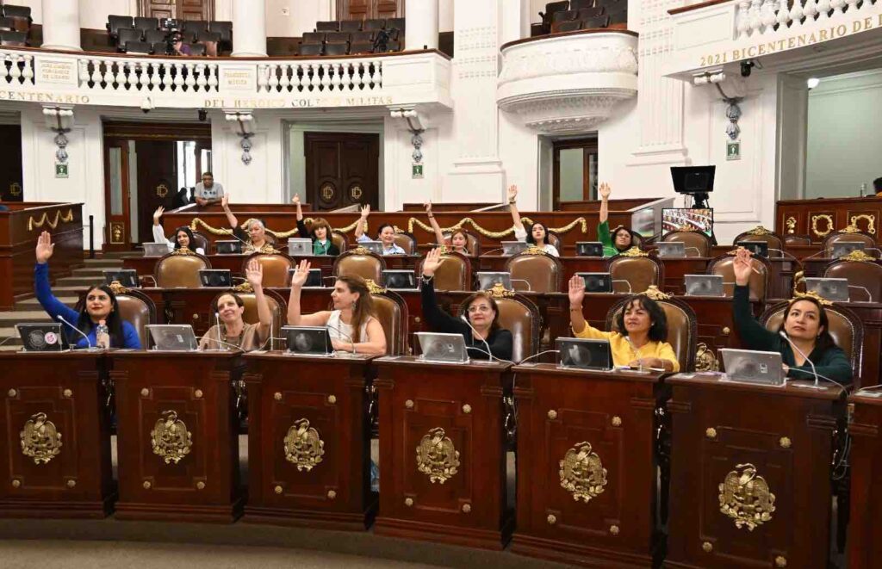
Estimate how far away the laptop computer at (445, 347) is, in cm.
302.3
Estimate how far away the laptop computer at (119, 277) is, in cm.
570.7
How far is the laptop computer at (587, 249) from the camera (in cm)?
691.0
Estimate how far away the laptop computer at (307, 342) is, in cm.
324.2
